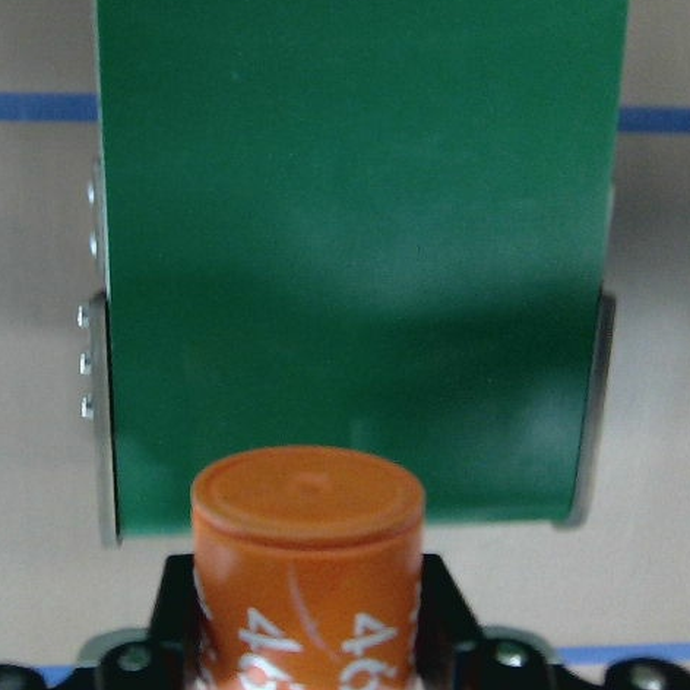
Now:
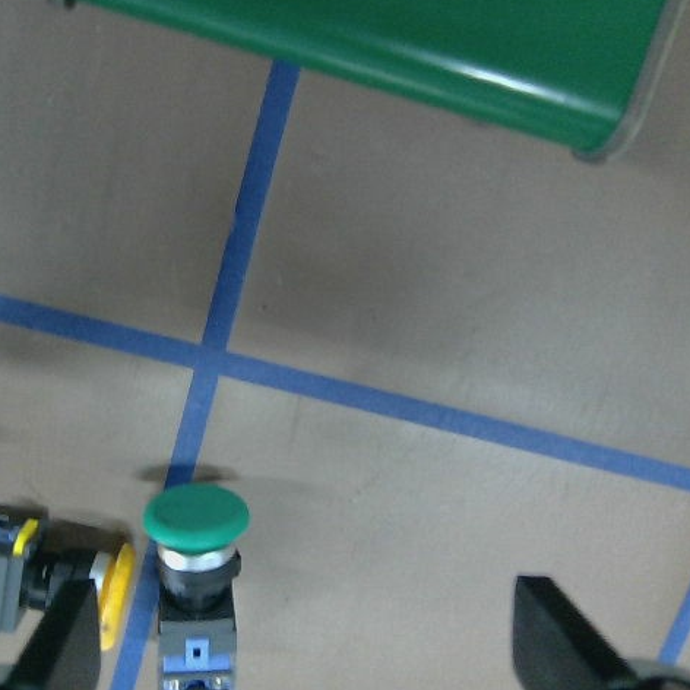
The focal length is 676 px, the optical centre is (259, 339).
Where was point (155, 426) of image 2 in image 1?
out of view
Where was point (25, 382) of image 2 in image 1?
out of view
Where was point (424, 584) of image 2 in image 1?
out of view
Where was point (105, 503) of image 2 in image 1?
out of view
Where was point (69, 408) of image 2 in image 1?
out of view
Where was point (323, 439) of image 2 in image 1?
out of view
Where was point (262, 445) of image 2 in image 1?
out of view
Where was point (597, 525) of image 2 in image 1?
out of view
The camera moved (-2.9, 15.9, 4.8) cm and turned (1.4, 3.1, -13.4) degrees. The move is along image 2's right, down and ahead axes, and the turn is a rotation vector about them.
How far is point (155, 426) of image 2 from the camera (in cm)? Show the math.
Same point in image 1: out of view, so can't triangulate
Depth ≈ 26.5 cm
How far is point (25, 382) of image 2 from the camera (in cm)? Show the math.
Same point in image 1: out of view, so can't triangulate
Depth ≈ 25.7 cm
